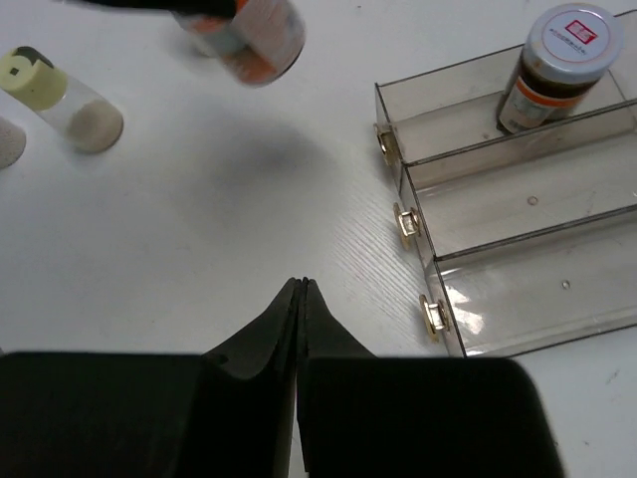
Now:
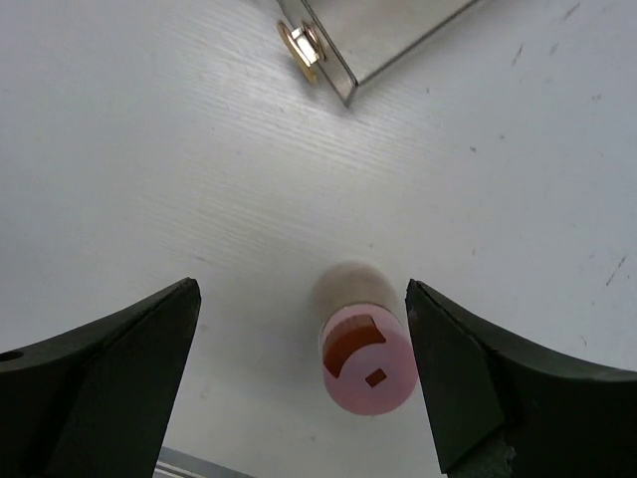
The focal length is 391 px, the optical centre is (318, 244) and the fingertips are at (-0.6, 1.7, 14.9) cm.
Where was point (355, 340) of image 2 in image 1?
out of view
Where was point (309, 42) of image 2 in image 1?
[439, 314]
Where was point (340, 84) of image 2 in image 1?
[453, 351]
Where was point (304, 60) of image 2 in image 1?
[431, 322]
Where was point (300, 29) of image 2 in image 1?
[436, 304]
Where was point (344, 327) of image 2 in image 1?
out of view
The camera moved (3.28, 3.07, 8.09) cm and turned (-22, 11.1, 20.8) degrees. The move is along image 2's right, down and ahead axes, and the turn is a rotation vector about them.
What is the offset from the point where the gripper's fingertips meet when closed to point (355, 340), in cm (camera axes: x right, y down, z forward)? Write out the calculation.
Match in image 1: out of view, so can't triangulate
Depth: about 18.8 cm
Right of the camera = (x - centre x) * depth / focal length = (355 - 318) * 18.8 / 391 = 1.8 cm
Down from the camera = (y - centre y) * depth / focal length = (340 - 244) * 18.8 / 391 = 4.6 cm
From the fingertips = (right, down, depth) - fingertips = (1.8, 4.6, 18.8) - (-0.6, 1.7, 14.9) = (2.4, 2.9, 3.9) cm
Between the fingers? no
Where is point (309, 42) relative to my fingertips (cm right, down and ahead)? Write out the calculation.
Match in image 1: (439, 314)
Lens distortion: small
Corrected for the turn = (439, 314) rotated by (22, -11.1, -20.8) degrees = (352, 131)
Disparity in y = 131 - 42 = 89 px
Pixels from centre = 131 - 244 = -113 px
Depth = (focal length * move down - pixels from centre * move ahead) / disparity = (391 * 3.07 - (-113) * 8.09) / 89 = (1200.37 - (-914.17)) / 89 = 2114.54 / 89 = 23.8 cm
Right of the camera: about -0.6 cm
Down from the camera: about -12.5 cm
From the fingertips = (right, down, depth) - fingertips = (-0.6, -12.5, 23.8) - (-0.6, 1.7, 14.9) = (0.0, -14.2, 8.9) cm
Between the fingers? no
